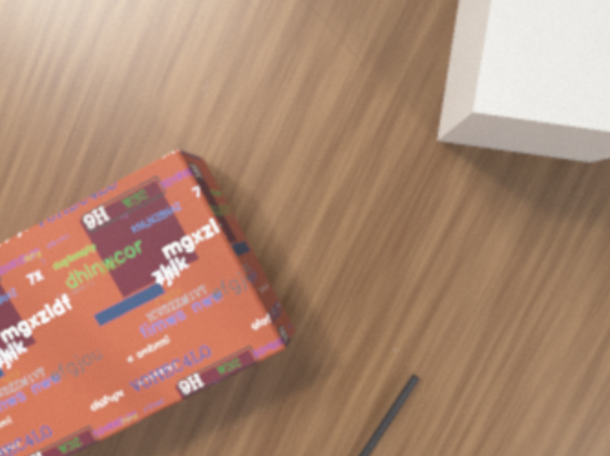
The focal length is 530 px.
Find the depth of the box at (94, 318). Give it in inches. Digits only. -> 5.9
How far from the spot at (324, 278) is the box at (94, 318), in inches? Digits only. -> 2.7
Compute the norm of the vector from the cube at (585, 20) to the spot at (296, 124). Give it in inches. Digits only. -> 3.3
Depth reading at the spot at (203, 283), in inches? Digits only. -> 5.8
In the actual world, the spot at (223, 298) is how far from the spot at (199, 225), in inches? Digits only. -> 0.8
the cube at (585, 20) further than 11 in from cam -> No
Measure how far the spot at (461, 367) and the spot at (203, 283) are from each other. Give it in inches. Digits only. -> 3.4
